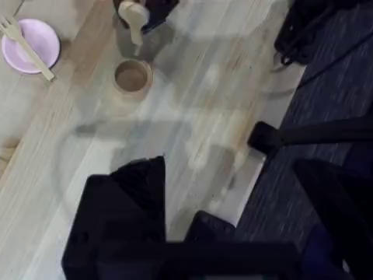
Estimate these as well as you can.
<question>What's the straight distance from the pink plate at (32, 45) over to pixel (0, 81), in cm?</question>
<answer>6.9cm</answer>
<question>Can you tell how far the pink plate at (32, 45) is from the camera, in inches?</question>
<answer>15.8in</answer>
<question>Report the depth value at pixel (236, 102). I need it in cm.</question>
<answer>47.6cm</answer>
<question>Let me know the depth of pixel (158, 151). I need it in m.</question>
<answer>0.442m</answer>
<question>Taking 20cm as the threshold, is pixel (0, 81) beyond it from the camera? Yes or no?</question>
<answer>Yes</answer>
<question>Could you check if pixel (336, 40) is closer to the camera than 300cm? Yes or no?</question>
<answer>Yes</answer>
